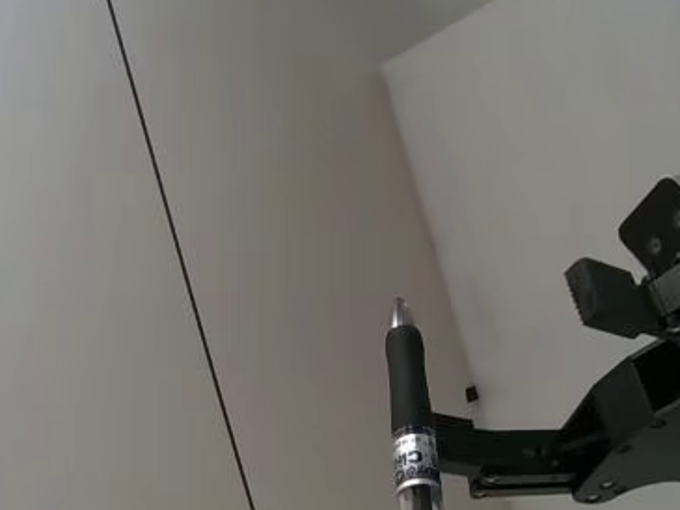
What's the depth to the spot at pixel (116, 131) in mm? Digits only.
613

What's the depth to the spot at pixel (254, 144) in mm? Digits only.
733

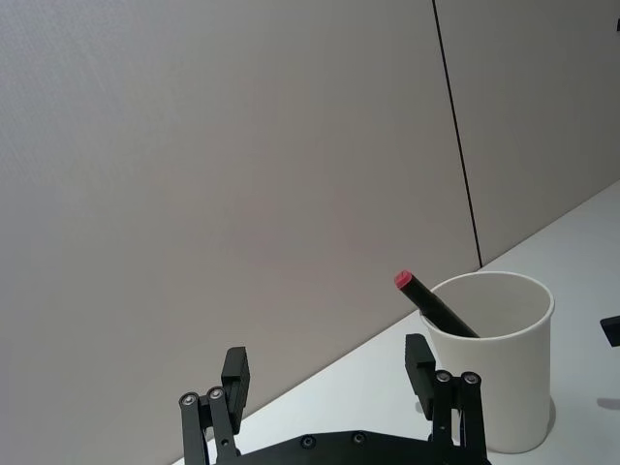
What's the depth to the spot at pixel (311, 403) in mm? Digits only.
400

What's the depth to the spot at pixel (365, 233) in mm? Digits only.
451

